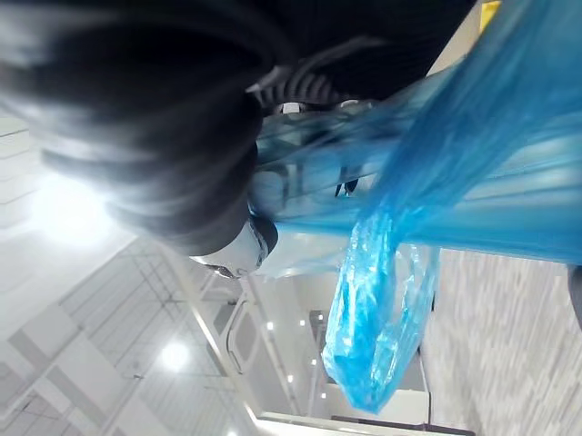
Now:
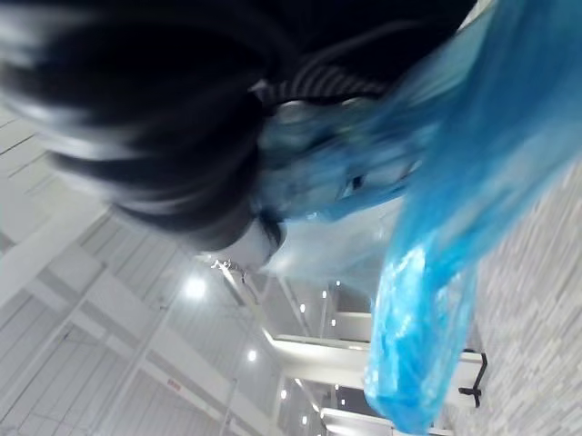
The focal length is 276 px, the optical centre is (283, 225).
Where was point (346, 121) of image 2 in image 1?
moved
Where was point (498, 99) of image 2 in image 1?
moved
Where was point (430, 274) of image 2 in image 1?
moved
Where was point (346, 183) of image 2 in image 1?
moved
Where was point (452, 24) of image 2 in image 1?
moved
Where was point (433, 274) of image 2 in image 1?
moved
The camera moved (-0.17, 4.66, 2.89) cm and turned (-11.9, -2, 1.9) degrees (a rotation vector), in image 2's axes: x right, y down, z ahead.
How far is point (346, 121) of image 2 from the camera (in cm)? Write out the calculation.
Same point in image 1: it moved, so can't triangulate
Depth ≈ 11.4 cm
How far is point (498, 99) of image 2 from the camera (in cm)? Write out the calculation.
Same point in image 1: it moved, so can't triangulate
Depth ≈ 9.7 cm
